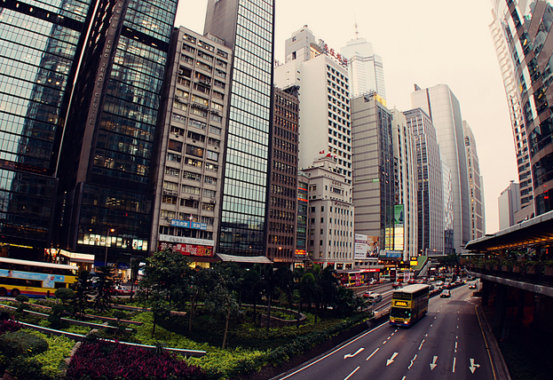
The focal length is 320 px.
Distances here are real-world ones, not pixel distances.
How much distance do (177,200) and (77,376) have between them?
63.0 meters

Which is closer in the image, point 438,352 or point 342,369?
point 342,369

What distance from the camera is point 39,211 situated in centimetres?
6848

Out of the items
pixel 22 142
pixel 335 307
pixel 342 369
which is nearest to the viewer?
pixel 342 369

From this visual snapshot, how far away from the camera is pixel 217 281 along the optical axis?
1154 inches

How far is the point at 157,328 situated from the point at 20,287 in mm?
20700

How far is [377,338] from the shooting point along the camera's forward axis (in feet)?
118

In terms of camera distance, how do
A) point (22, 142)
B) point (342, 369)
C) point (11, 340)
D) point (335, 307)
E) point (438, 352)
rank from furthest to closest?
point (22, 142), point (335, 307), point (438, 352), point (342, 369), point (11, 340)

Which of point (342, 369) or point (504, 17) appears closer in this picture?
point (342, 369)

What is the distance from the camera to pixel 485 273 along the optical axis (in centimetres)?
4278

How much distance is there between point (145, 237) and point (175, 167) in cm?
1830

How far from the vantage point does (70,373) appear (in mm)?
15020

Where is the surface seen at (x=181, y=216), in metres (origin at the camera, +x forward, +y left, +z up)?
(76.79, 24.01, -6.38)

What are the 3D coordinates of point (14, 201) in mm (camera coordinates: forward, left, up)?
(66011, 60681, -2557)

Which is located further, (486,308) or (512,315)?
(486,308)

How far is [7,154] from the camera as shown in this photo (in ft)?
223

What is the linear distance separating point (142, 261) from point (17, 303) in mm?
34337

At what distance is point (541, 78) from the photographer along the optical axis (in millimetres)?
36780

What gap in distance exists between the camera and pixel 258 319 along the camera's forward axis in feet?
123

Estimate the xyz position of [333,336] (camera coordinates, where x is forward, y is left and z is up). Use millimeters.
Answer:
(31807, -4887, -13768)

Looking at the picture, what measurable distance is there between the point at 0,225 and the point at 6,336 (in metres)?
66.1

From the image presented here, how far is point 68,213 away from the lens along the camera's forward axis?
67.0 meters

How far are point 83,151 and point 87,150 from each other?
0.79m
